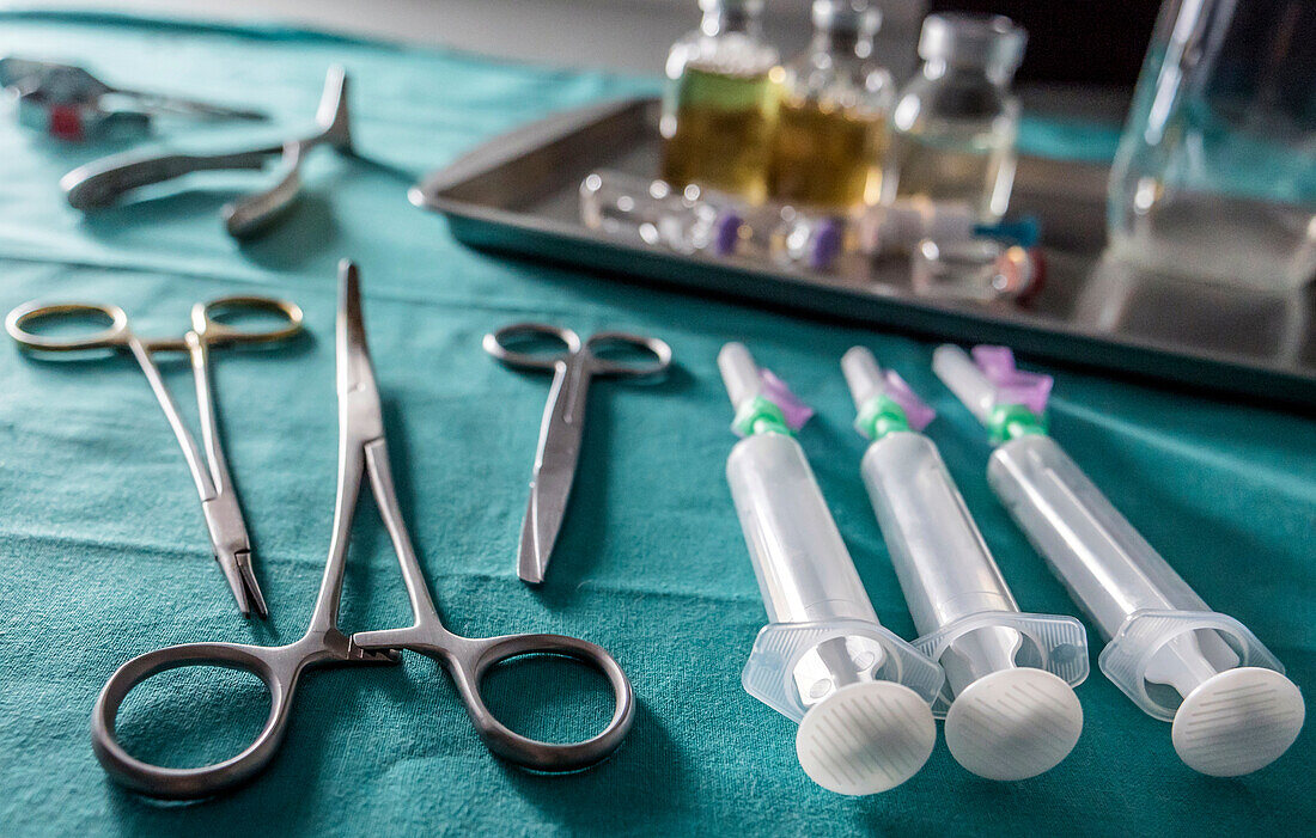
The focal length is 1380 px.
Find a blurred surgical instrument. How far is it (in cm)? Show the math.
Position in the image: (247, 209)
Edges: (69, 201), (349, 139)
Apparent size = √((349 − 69)² + (201 − 139)²) = 287 px
True size ≈ 9.6 cm
Distance = focal length × true size ÷ apparent size = 1380 × 9.6 ÷ 287 = 46.2 cm
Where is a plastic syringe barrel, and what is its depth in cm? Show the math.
Position in the image: (1084, 536)
Edges: (998, 448), (1158, 610)
Apparent size = √((1158 − 998)² + (610 − 448)²) = 228 px
True size ≈ 5.2 cm
Distance = focal length × true size ÷ apparent size = 1380 × 5.2 ÷ 228 = 31.5 cm
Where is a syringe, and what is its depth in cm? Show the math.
Position in the image: (820, 612)
Edges: (725, 348), (883, 789)
Apparent size = √((883 − 725)² + (789 − 348)²) = 468 px
True size ≈ 9.1 cm
Distance = focal length × true size ÷ apparent size = 1380 × 9.1 ÷ 468 = 26.8 cm
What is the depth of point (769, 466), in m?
0.330
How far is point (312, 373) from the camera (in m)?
0.373
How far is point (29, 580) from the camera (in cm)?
28.4
